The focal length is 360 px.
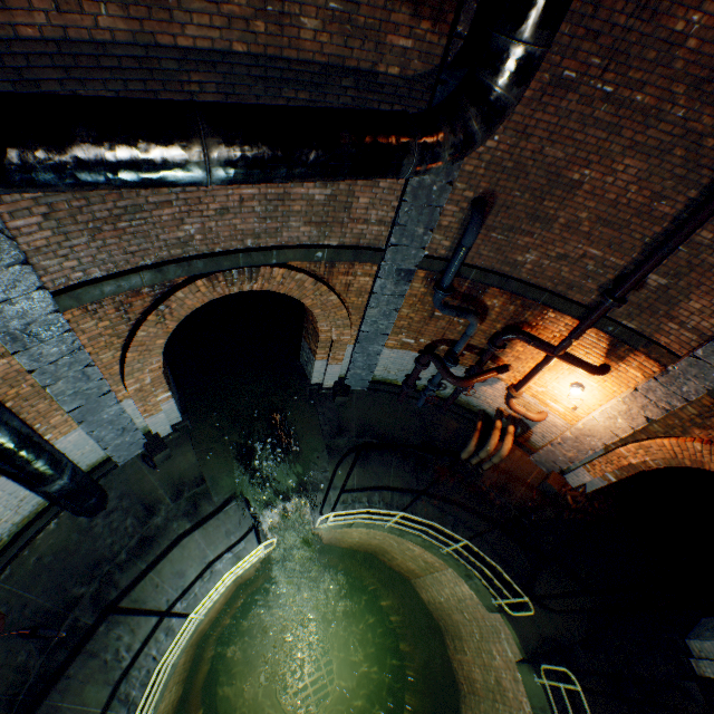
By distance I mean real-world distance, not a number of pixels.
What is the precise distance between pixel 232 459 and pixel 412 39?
8489 mm

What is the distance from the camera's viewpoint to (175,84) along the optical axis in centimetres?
368

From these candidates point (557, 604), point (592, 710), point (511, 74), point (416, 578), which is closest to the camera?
point (511, 74)

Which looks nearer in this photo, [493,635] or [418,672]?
[493,635]

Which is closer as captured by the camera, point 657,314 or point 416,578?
point 657,314

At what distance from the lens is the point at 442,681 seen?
11836 millimetres

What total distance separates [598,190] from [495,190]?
1.42m

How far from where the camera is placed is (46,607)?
6.25m

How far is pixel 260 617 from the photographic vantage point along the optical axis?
15.5m

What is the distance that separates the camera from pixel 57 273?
434 cm

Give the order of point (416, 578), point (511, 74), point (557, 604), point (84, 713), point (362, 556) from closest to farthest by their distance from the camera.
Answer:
point (511, 74)
point (84, 713)
point (557, 604)
point (416, 578)
point (362, 556)

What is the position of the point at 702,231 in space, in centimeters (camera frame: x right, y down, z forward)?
(489, -178, 505)

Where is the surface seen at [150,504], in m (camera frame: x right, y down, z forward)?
(-4.35, 3.10, 7.50)

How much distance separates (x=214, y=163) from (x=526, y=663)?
33.9 feet

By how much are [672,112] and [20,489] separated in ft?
35.7

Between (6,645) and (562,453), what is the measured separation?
11430 millimetres

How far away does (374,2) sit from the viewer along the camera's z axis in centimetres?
372

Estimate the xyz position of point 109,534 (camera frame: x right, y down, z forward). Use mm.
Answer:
(-4878, 3512, 7047)

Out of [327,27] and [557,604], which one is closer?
[327,27]

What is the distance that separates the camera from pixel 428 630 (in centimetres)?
1252

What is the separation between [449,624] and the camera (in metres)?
11.0

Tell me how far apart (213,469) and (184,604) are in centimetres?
259

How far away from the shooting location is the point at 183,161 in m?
2.78
